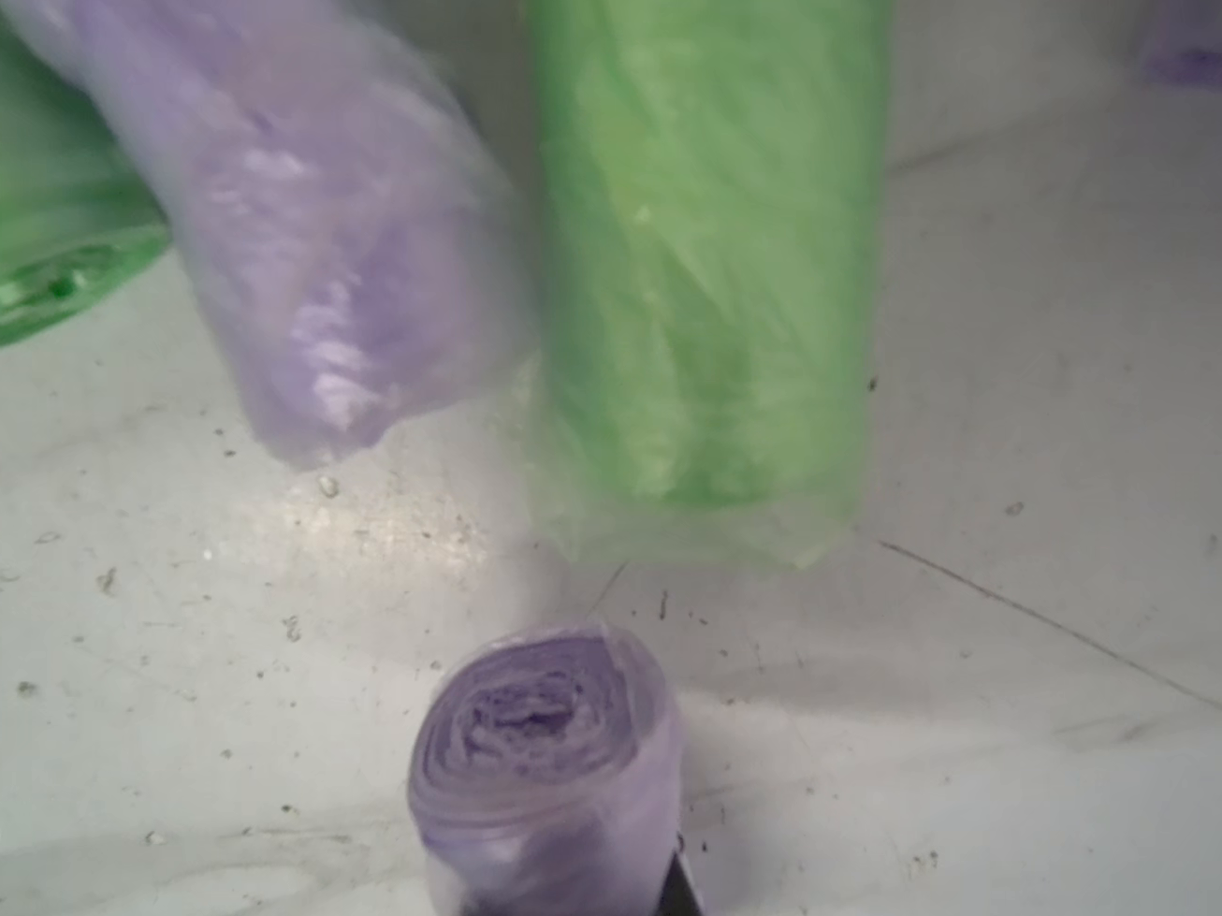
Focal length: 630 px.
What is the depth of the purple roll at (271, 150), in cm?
6.5
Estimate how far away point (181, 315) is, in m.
0.099
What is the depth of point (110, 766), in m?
0.134
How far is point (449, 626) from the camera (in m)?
0.116
